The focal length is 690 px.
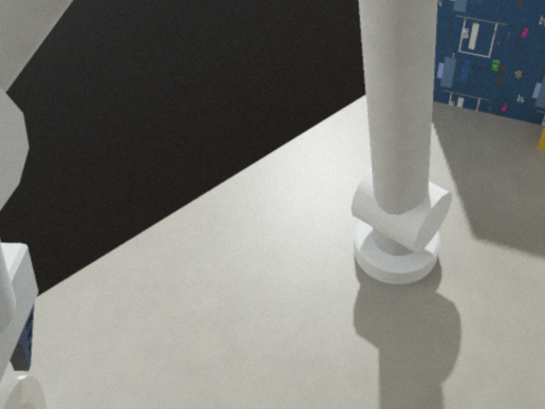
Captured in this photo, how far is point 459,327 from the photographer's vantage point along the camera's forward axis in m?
0.866

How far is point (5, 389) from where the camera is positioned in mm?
433

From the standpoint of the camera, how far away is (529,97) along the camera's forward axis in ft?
3.403

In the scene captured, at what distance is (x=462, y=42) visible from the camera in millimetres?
1010

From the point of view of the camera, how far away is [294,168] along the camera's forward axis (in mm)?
1044

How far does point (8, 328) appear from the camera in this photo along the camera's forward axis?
15.86 inches

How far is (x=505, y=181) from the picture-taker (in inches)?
39.56

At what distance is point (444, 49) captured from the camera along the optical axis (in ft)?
3.380

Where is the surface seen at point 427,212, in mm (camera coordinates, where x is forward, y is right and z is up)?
(806, 180, -10)

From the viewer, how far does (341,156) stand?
1053mm
